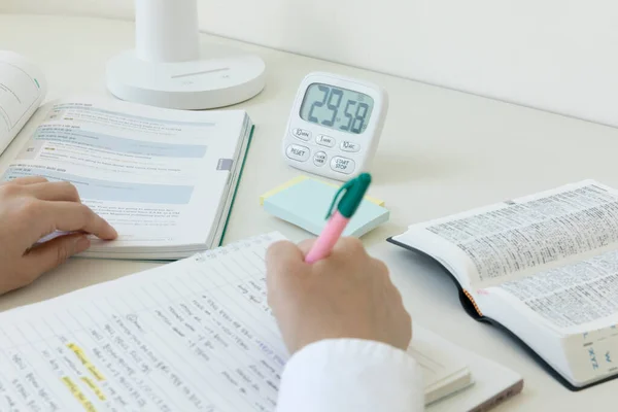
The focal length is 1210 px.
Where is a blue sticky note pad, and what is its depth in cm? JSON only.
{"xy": [316, 205], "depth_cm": 89.2}
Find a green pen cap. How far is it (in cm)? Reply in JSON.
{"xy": [351, 196], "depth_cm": 67.7}
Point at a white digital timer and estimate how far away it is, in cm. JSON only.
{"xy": [335, 126], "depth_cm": 98.0}
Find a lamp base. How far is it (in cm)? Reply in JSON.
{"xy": [187, 78], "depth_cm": 111.7}
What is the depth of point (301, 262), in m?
0.716
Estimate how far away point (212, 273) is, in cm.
78.9
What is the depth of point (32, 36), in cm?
130.4
